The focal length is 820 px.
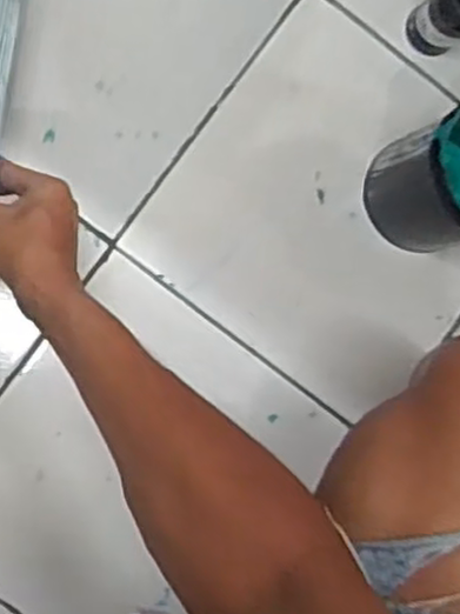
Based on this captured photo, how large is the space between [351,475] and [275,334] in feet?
0.891

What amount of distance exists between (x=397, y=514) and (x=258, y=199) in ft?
1.152

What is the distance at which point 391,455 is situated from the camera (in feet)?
1.582

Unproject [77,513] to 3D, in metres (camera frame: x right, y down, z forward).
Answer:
(-0.131, 0.176, 0.696)

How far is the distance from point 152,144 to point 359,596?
44.5 cm

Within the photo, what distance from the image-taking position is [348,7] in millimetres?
766

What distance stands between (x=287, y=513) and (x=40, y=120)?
43.3 centimetres

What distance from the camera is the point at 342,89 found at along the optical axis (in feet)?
2.478

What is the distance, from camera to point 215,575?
41.9 cm

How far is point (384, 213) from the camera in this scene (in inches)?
30.00

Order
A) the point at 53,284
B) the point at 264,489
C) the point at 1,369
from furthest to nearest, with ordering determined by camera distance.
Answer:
the point at 1,369, the point at 53,284, the point at 264,489

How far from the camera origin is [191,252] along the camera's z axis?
2.395 ft

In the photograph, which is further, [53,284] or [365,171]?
[365,171]

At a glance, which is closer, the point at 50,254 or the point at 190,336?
the point at 50,254

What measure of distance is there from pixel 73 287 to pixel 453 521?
260 mm

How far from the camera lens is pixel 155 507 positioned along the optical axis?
456 mm

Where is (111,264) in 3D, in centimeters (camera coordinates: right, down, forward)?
(-10.4, -3.8, 71.2)

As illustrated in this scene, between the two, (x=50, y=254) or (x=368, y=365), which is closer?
(x=50, y=254)

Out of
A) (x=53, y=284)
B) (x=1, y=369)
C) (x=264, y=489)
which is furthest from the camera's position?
(x=1, y=369)

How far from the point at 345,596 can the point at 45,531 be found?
0.369 metres

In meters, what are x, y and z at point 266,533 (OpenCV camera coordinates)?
(0.017, 0.112, 0.416)

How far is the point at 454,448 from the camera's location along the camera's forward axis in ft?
1.548

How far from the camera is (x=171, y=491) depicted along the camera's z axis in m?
0.447
